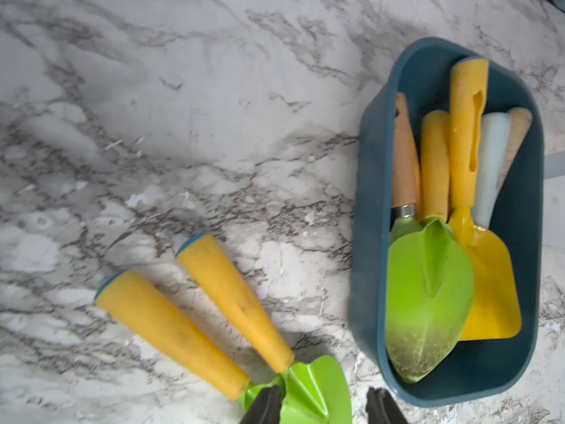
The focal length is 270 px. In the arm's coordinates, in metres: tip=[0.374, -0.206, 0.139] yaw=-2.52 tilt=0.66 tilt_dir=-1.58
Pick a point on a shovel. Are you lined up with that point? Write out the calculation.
Shovel: at (495, 314)
Where the gripper would land if it went straight down: (263, 335)
Error right in the picture ~ 0.169 m
Error up in the picture ~ 0.007 m
Picture right, in the arm's axes = (cos(yaw), sin(yaw)) = (cos(-2.52), sin(-2.52)) = (-0.813, -0.582)
Picture up, in the arm's axes = (-sin(yaw), cos(yaw)) = (0.582, -0.813)
Move = error right * picture right + error up * picture up = 0.169 * (-0.813, -0.582) + 0.007 * (0.582, -0.813) = (-0.133, -0.104) m
New position = tip + move = (0.374, -0.206) + (-0.133, -0.104) = (0.241, -0.310) m
Length of the move = sqrt((-0.133)**2 + (-0.104)**2) = 0.169 m
Lined up (within 0.02 m)? 0.169 >= 0.02, so no
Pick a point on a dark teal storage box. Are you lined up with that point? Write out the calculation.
Dark teal storage box: at (485, 366)
Where the gripper would land if it went straight down: (263, 335)
Error right in the picture ~ 0.179 m
Error up in the picture ~ -0.036 m
Picture right, in the arm's axes = (cos(yaw), sin(yaw)) = (cos(-2.52), sin(-2.52)) = (-0.813, -0.582)
Picture up, in the arm's axes = (-sin(yaw), cos(yaw)) = (0.582, -0.813)
Move = error right * picture right + error up * picture up = 0.179 * (-0.813, -0.582) + (-0.036) * (0.582, -0.813) = (-0.166, -0.075) m
New position = tip + move = (0.374, -0.206) + (-0.166, -0.075) = (0.208, -0.281) m
Length of the move = sqrt((-0.166)**2 + (-0.075)**2) = 0.182 m
Lined up (within 0.02 m)? 0.182 >= 0.02, so no
